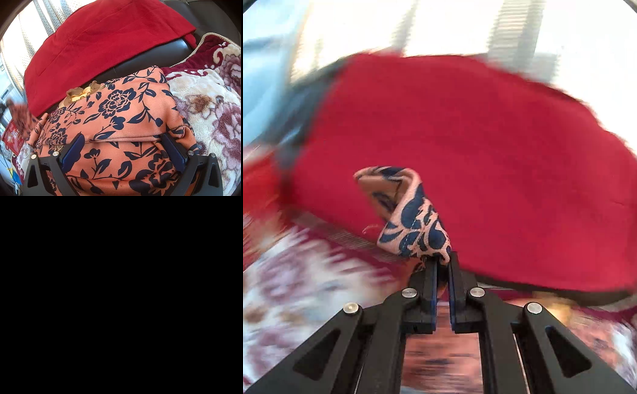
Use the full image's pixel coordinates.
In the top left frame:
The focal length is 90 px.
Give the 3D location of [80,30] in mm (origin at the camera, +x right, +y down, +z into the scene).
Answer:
(-189, -333, 290)

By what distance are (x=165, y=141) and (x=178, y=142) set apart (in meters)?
0.015

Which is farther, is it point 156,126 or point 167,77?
point 167,77

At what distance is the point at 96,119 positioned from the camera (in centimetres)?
14.2

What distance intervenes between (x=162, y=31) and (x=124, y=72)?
0.209 meters

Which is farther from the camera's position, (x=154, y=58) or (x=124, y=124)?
(x=154, y=58)

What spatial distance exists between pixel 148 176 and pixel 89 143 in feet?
0.297

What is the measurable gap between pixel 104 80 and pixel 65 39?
32.8 centimetres

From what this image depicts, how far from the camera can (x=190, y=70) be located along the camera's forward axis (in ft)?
0.611

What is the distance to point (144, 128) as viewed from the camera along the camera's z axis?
0.339 ft

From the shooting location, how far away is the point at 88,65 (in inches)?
12.14

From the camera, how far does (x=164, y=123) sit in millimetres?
99

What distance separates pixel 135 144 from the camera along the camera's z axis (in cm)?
10.0

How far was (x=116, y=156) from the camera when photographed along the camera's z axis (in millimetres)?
93

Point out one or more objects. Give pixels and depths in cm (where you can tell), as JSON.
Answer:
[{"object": "plush floral blanket", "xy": [211, 108]}, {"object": "orange floral garment", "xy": [120, 120], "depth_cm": 12.1}]

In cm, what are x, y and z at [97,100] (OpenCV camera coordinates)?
(-5.2, -0.7, 18.8)

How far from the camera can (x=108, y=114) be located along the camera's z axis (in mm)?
139
